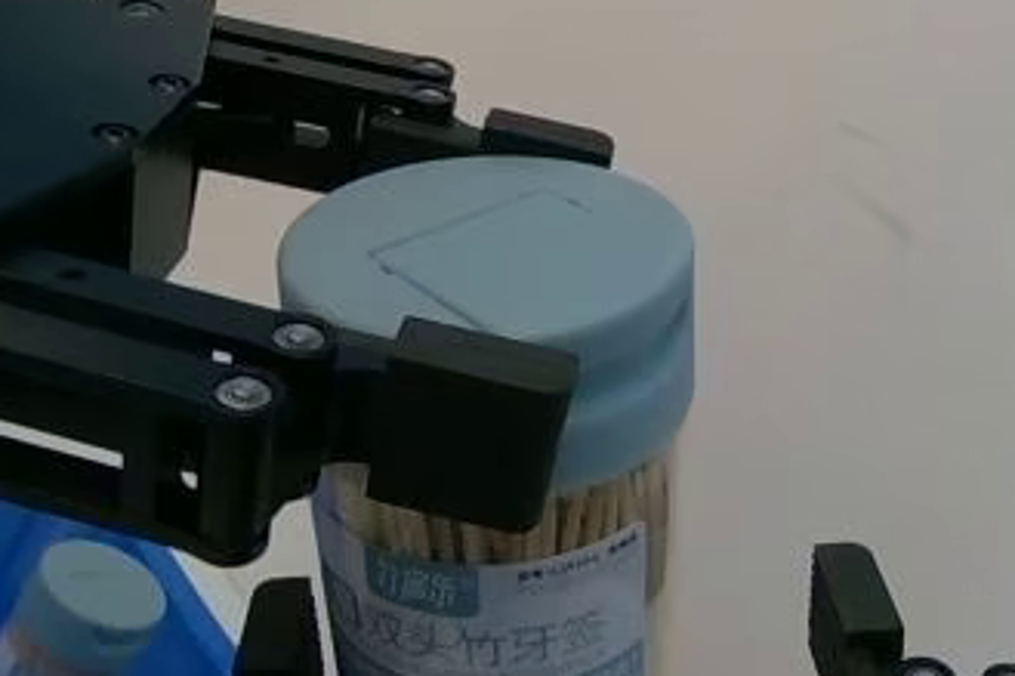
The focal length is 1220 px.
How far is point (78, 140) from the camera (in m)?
0.15
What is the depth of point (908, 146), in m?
0.48
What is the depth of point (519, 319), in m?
0.13
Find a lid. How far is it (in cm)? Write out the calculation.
Position in the image: (559, 254)
Edge pixels: (368, 179), (690, 395)
Apparent size = √((690 - 368)² + (395 - 179)²) = 388 px
Real size ≈ 4.9 cm
Distance = focal length · real size / apparent size = 1220 · 4.9 / 388 = 15.4 cm
